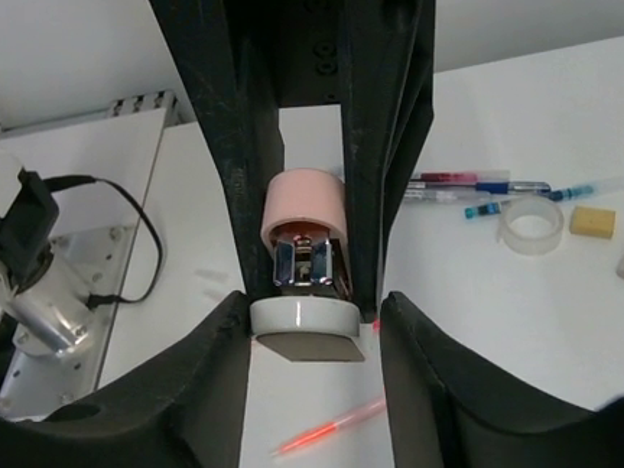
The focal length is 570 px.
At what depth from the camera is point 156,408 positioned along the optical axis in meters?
0.077

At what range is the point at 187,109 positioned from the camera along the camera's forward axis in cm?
77.4

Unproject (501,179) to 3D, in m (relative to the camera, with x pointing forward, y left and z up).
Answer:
(0.521, -0.176, 0.050)

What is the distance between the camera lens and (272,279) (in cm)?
15.2

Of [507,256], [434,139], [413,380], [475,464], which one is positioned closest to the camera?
[475,464]

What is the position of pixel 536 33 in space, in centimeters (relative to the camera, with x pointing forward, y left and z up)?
(70.6, -28.6, 25.4)

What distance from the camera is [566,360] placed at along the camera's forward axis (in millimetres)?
406

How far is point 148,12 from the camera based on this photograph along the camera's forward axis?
0.687 m

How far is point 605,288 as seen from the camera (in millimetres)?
433

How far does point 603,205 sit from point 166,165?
45.6 centimetres

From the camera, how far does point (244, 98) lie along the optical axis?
0.138 m

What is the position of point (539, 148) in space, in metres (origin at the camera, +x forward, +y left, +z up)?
(0.538, -0.219, 0.083)

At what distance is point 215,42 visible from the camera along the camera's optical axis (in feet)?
0.429

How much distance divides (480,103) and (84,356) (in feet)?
1.511

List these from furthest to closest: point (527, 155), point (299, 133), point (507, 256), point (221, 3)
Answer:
point (299, 133)
point (527, 155)
point (507, 256)
point (221, 3)

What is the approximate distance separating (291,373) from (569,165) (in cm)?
31.3

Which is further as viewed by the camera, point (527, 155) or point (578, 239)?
point (527, 155)

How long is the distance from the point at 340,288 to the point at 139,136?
0.612 meters

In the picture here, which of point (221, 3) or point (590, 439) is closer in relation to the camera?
point (590, 439)

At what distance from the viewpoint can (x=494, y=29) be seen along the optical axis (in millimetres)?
703

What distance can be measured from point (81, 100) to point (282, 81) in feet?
2.284

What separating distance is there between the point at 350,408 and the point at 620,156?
0.333m

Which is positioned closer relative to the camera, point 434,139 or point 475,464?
point 475,464
